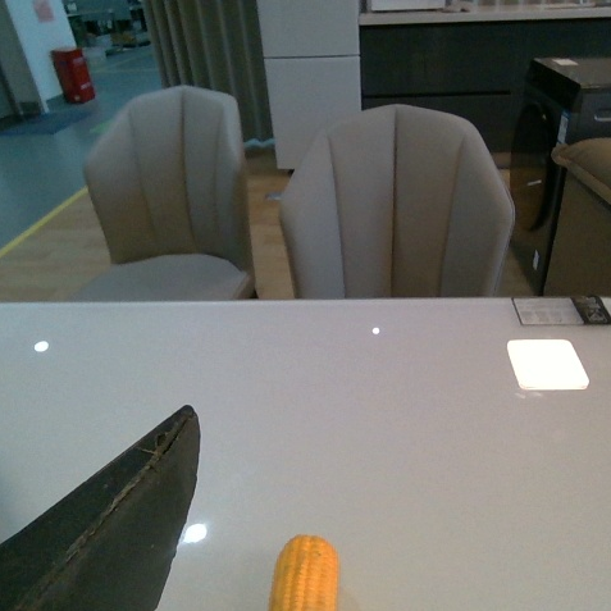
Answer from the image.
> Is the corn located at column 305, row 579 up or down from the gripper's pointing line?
Shift down.
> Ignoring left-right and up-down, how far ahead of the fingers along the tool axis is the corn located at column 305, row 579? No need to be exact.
14 cm ahead.
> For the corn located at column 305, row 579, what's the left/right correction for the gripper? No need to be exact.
Close to 5 cm to the left.
